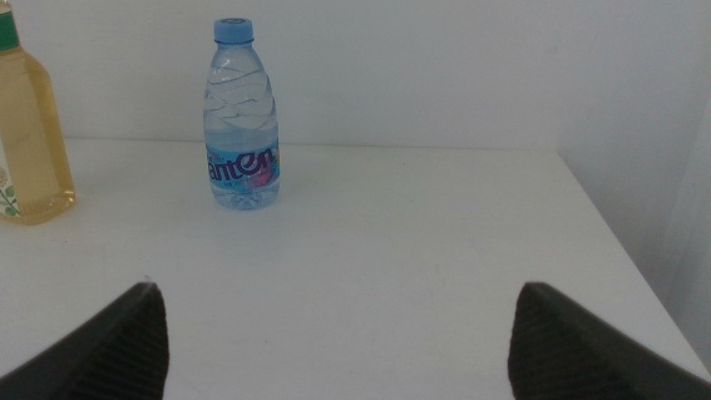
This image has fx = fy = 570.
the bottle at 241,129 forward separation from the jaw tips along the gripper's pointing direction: 36.7 centimetres
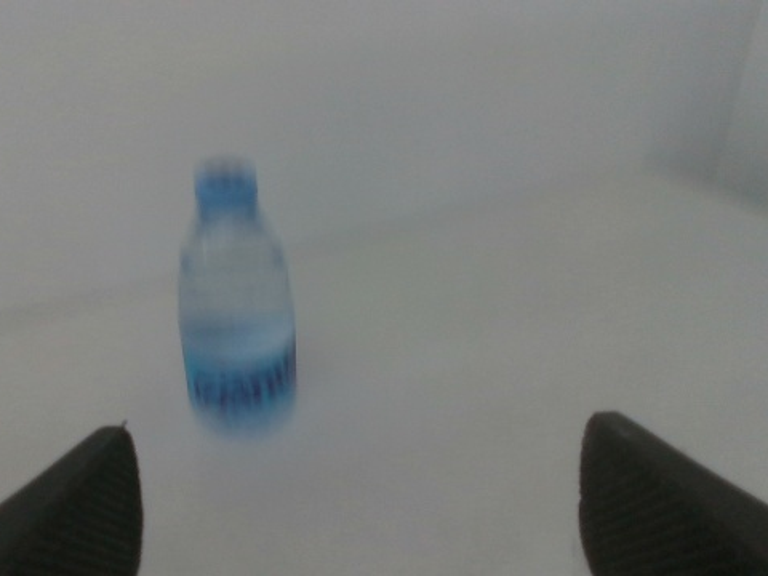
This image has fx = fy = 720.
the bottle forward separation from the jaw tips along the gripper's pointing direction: 24.7 centimetres
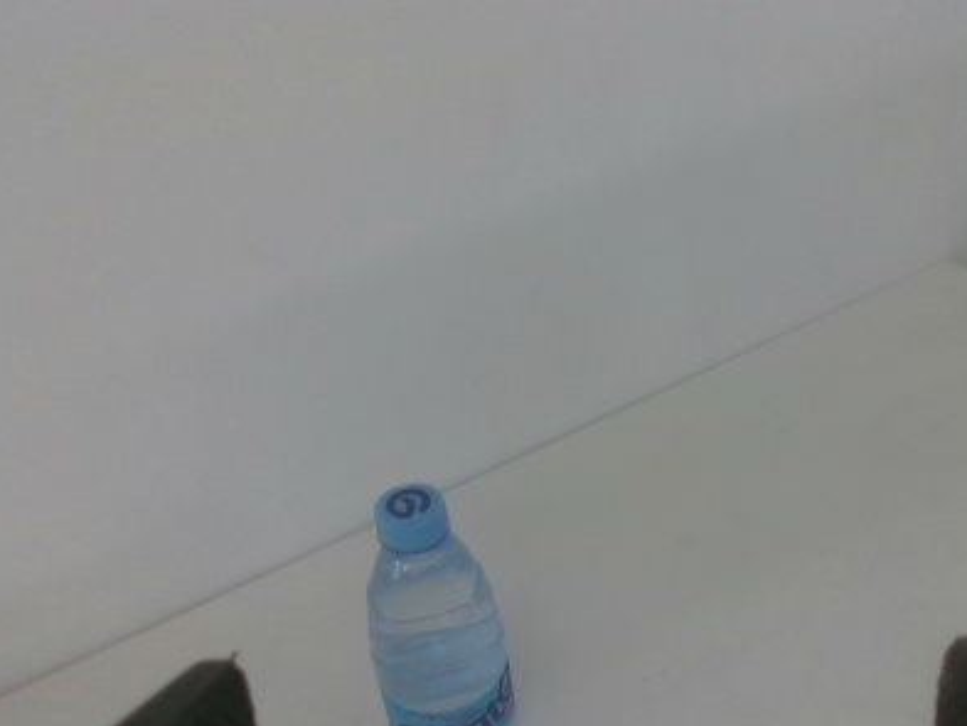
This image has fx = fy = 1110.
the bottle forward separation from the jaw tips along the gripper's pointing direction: 33.4 centimetres
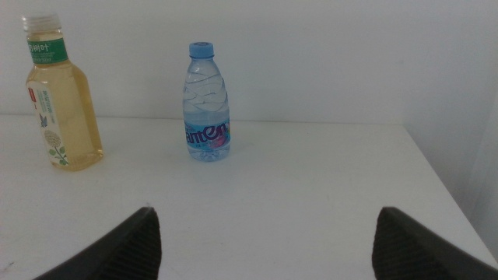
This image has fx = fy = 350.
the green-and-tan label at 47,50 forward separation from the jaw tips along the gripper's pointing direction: 33.2 centimetres
